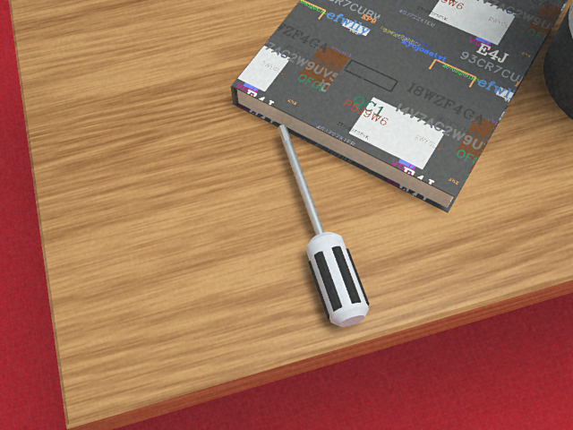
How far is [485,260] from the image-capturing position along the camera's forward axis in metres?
0.328

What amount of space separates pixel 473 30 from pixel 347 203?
12.7cm

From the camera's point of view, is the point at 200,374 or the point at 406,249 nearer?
the point at 200,374

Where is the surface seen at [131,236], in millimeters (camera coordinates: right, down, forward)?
(-80, 11, 336)

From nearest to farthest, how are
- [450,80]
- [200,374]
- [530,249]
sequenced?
[200,374] < [530,249] < [450,80]

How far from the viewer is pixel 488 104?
0.349 metres

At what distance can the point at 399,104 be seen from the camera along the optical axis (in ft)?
1.148

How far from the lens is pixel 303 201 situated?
33.2 centimetres

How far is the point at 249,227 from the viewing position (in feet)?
1.108

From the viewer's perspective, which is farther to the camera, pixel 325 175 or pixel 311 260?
pixel 325 175

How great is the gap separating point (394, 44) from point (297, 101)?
6.7cm

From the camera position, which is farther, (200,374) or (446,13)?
(446,13)

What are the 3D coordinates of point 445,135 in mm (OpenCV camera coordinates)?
(82, -41, 340)

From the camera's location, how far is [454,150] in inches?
13.24

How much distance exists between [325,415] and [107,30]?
2.324 ft

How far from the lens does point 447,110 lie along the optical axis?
13.69 inches

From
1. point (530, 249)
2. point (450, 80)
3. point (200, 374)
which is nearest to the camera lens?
point (200, 374)

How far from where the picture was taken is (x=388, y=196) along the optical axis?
34.5 centimetres

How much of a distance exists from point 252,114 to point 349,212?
8.1 cm

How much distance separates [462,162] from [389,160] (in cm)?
3.7

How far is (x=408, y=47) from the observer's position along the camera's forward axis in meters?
0.367

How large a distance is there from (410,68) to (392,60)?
0.011 metres

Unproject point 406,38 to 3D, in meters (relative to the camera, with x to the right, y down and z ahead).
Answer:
(0.067, -0.099, 0.370)
